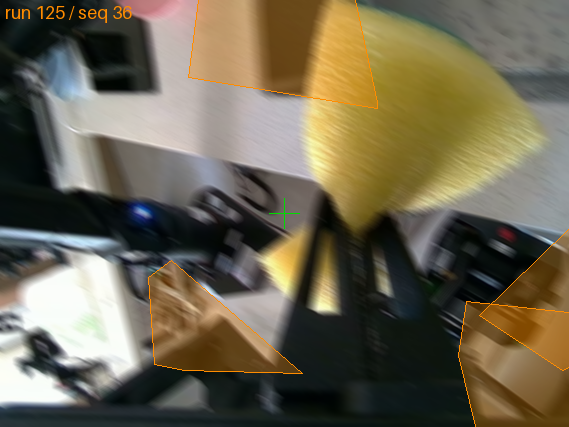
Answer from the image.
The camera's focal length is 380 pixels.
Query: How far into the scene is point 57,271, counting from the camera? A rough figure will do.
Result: 1.61 metres
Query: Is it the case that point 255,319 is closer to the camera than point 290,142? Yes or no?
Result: Yes
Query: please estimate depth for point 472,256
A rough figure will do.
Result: 1.01 metres
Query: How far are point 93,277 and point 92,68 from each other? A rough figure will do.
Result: 0.86 metres
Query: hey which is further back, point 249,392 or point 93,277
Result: Point 93,277
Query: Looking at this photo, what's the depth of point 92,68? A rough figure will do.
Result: 0.87 metres
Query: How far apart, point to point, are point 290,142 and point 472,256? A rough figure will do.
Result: 0.76 metres
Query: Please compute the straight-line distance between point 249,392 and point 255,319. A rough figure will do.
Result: 0.07 metres
